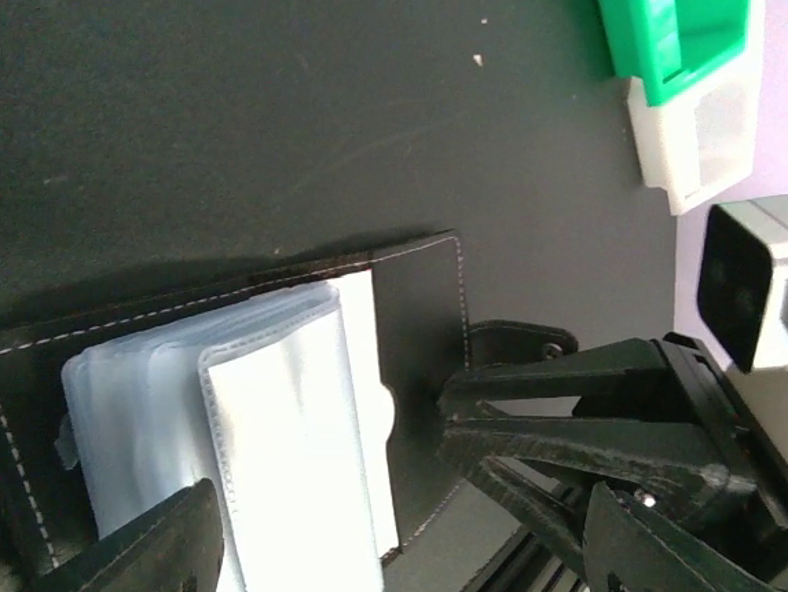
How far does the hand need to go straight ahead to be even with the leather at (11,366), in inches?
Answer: 0.3 in
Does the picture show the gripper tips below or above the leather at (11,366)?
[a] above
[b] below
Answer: b
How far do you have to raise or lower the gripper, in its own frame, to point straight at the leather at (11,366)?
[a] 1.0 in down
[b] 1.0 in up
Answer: b
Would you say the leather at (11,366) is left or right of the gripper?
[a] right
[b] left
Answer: b
